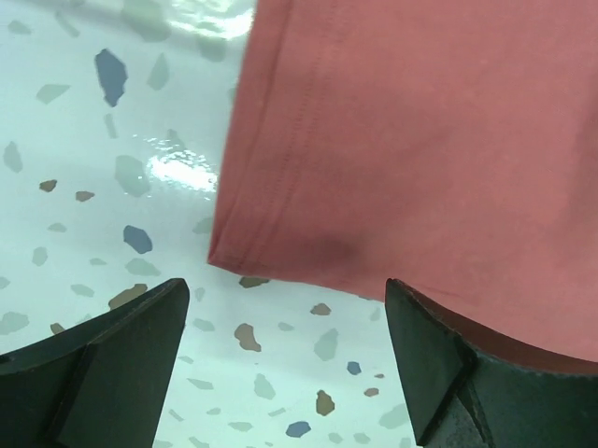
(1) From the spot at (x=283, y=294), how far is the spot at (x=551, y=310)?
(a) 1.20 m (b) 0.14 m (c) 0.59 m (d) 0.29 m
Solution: (b)
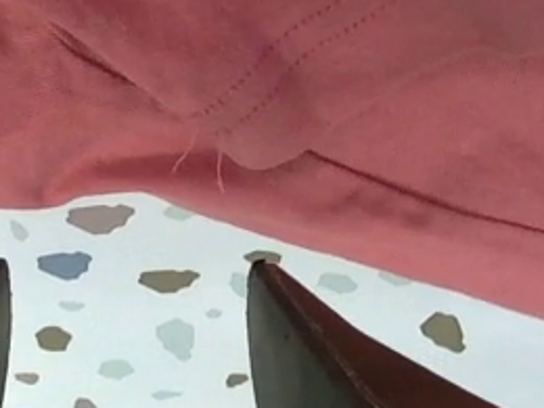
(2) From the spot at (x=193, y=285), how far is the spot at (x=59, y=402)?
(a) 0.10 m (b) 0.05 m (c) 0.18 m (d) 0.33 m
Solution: (a)
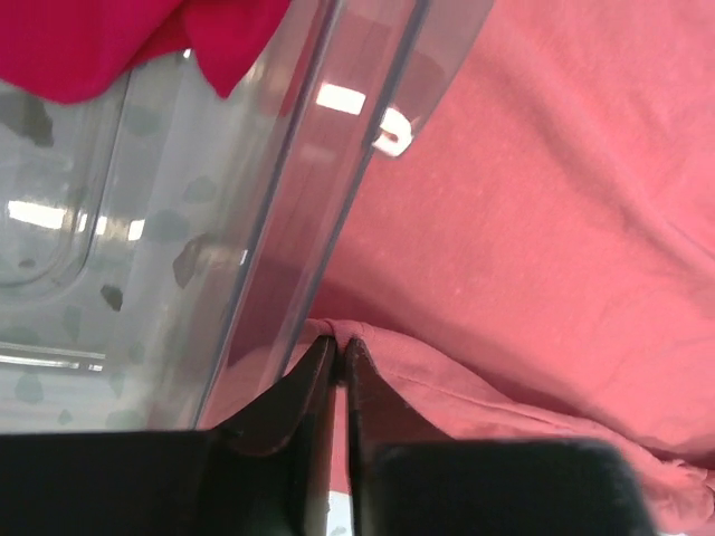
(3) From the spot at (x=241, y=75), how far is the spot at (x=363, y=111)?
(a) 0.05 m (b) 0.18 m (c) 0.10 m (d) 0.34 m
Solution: (a)
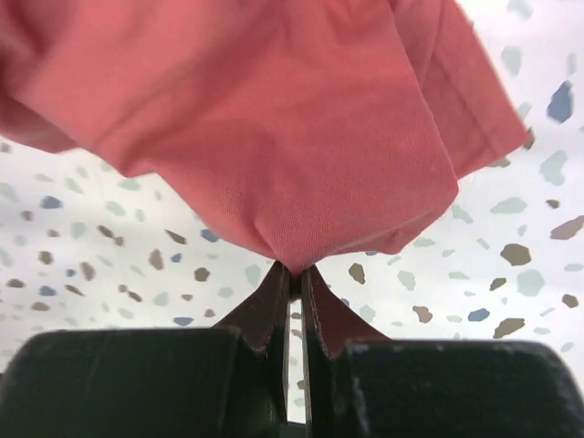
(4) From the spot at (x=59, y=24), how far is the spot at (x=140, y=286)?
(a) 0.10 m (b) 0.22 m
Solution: (b)
